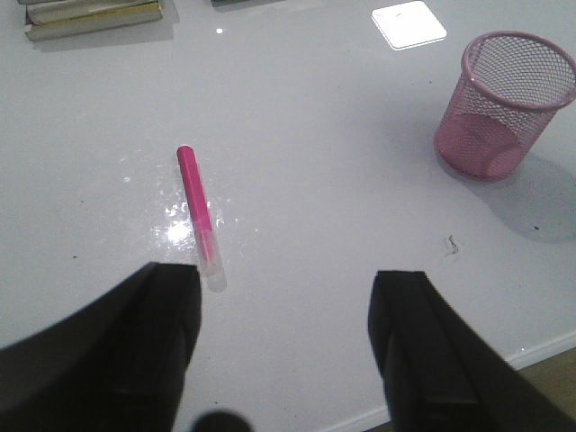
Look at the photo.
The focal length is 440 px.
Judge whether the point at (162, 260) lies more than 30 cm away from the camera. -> Yes.
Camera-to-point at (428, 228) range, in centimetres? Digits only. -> 38.2
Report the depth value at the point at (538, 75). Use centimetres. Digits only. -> 37.2
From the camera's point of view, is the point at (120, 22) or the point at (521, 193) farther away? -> point at (120, 22)
